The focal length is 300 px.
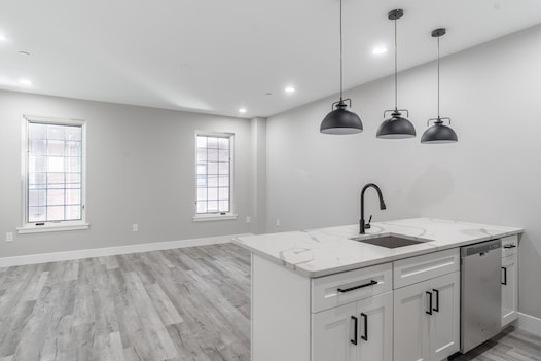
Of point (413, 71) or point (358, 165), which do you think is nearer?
point (413, 71)

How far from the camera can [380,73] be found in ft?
12.8

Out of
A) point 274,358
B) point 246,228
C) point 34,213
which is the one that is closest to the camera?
point 274,358

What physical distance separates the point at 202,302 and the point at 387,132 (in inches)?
103

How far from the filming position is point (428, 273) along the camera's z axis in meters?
2.06

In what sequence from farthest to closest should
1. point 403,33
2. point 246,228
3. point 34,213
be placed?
point 246,228, point 34,213, point 403,33

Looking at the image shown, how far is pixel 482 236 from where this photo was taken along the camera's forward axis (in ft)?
8.10

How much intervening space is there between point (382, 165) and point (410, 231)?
163 centimetres

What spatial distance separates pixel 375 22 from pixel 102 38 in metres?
2.58

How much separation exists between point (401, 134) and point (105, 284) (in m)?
3.95

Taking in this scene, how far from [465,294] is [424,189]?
5.08 ft

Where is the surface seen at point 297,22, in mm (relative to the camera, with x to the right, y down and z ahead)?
(239, -1399, 2584)

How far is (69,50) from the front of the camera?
3.10 m

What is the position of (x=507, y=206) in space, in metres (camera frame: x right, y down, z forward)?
(2.24, 0.24, 2.86)

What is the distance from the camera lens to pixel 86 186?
5102 millimetres

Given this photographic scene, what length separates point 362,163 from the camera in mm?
4378

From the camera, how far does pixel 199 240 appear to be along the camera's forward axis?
6.17 m

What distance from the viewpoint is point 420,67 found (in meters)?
3.59

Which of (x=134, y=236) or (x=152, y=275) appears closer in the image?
(x=152, y=275)

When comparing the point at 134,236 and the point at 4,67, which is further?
the point at 134,236

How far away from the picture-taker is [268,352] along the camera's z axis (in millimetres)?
1866

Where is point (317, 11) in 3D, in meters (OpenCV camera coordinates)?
(0.39, -1.40, 2.42)

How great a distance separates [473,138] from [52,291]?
5.11m
